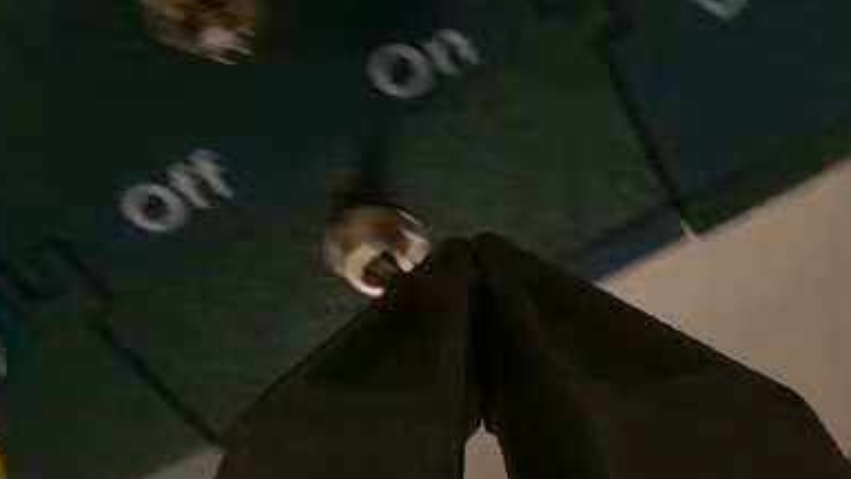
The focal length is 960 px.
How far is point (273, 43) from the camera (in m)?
0.15
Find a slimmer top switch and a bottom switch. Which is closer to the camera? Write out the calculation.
Slimmer top switch: at (204, 1), depth ≈ 14.2 cm
Bottom switch: at (377, 249), depth ≈ 16.5 cm
Depths: 14.2 < 16.5
Closer: slimmer top switch
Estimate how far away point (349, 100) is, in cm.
15.4
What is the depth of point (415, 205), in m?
0.17
